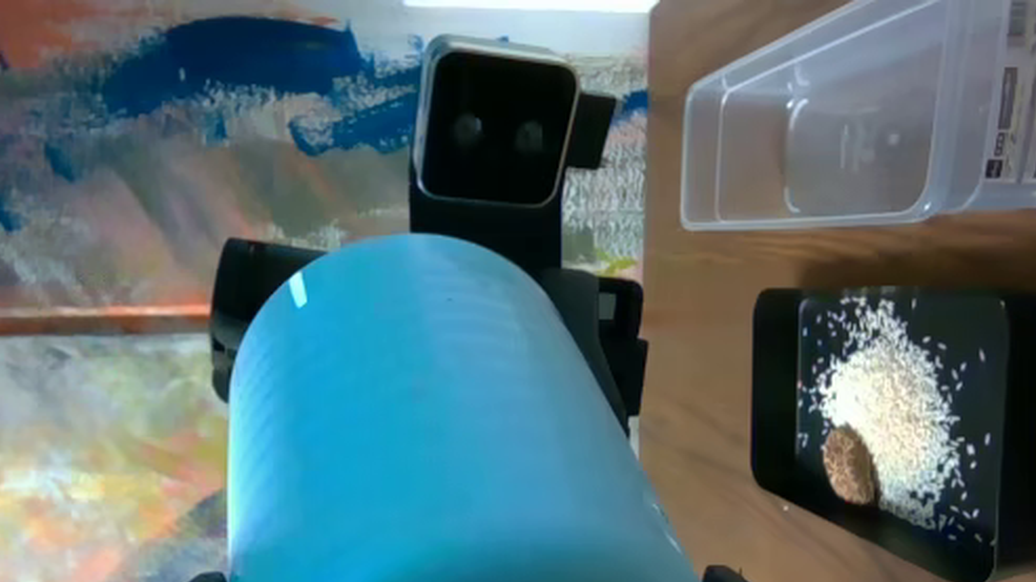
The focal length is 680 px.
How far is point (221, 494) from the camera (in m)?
1.012
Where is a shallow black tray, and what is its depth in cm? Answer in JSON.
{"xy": [948, 547], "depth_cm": 46.6}
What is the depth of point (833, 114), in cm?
57.2
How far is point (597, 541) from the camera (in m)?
0.076
